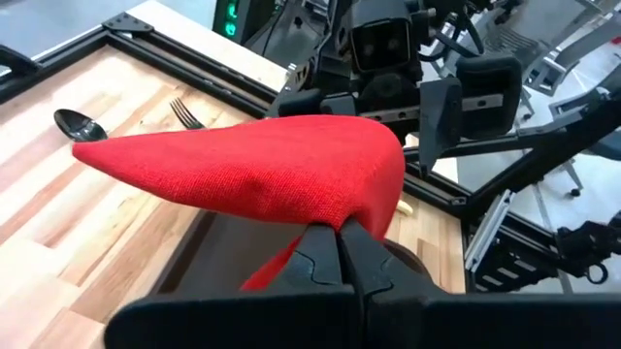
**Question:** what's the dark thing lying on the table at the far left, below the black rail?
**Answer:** a spoon

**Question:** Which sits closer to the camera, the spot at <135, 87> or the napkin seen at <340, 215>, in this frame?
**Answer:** napkin seen at <340, 215>

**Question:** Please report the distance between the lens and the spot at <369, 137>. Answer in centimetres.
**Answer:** 15.0

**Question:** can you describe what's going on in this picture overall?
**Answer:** a black gripper is holding up a piece of red cloth over a wooden tabletop with a fork and a dark spoon on it. another robot arm and black frame rails are behind it. further back there's a grey floor with some chairs.

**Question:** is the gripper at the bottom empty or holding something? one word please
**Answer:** holding

